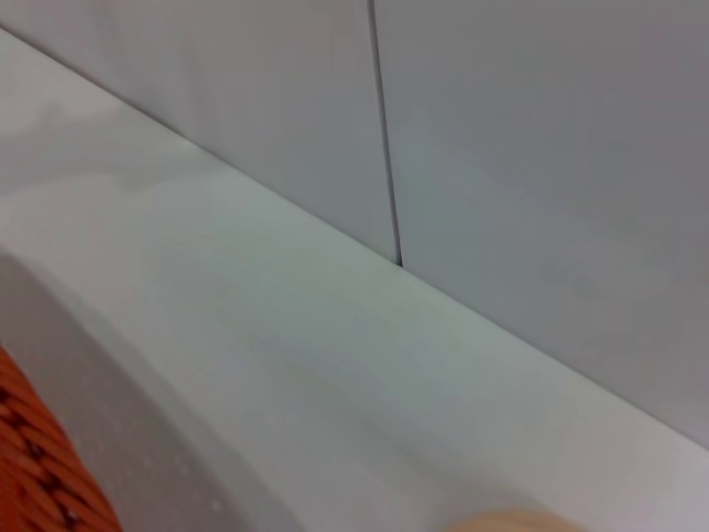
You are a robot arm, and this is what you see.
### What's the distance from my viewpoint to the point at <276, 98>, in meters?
I'd say 0.310 m.

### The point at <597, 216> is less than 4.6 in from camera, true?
no

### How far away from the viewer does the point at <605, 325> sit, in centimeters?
Maybe 24.5 cm.

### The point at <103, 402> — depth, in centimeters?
Roughly 30.2 cm from the viewpoint.

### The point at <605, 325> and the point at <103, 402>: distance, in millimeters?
My estimate is 215 mm.

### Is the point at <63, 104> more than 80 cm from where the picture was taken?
no

